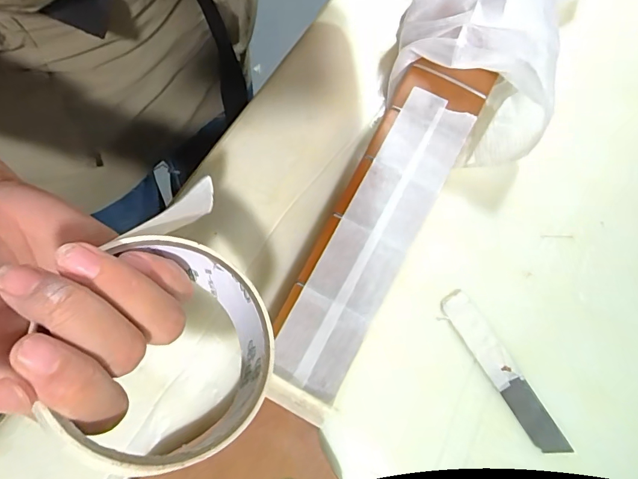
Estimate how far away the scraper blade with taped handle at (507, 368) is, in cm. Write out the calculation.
Edge pixels: (449, 295), (559, 452)
Actual span ≈ 11.3 cm
Apparent span = √((559 − 449)² + (452 − 295)²) = 192 px
Focal length ≈ 430 px
Distance from the camera = focal length × actual span / apparent span = 430 × 11.3 / 192 = 25.3 cm
